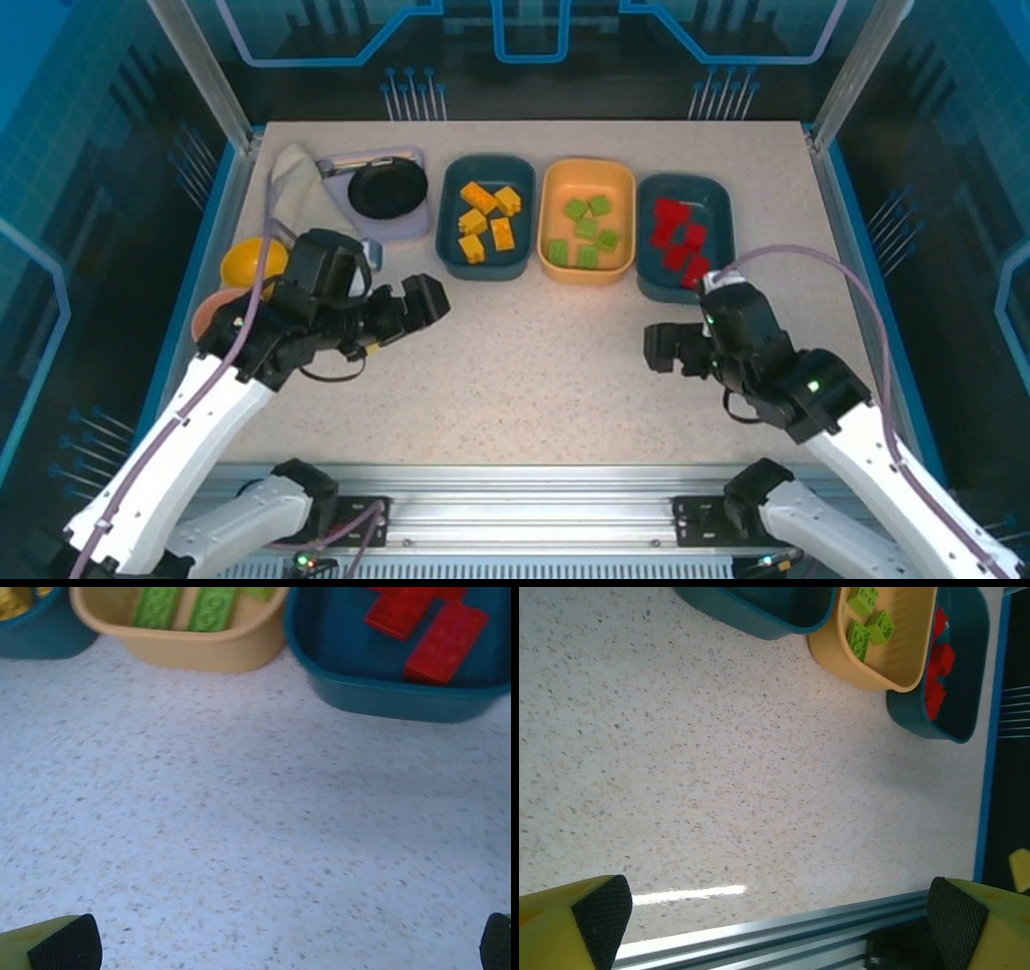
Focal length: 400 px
Q: Along the approach axis, how far is the red tray at (414, 694) ahead of the jaws in mm?
A: About 161 mm.
Q: wrist cam: the red tray at (414, 694) above or below the jaws' center line, how far
Measure in mm.
A: Nudge it 20 mm up.
Q: Does the red tray at (414, 694) lie left or right of the jaws?
A: Pretty sure it's right.
